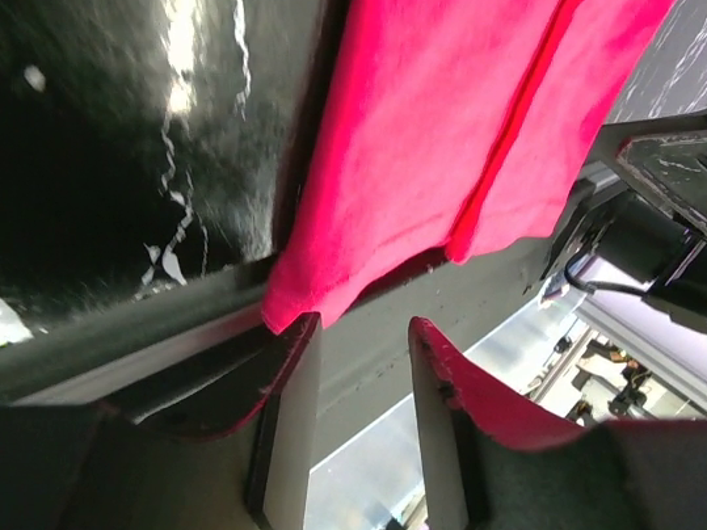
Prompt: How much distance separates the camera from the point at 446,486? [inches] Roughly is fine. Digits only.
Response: 3

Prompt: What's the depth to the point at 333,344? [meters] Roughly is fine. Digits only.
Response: 0.20

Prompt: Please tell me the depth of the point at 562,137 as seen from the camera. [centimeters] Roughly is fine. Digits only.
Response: 23

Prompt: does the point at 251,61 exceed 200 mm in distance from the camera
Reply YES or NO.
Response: NO.

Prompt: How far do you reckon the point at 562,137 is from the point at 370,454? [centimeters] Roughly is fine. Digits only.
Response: 24

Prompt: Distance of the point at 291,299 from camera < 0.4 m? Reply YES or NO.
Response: YES.

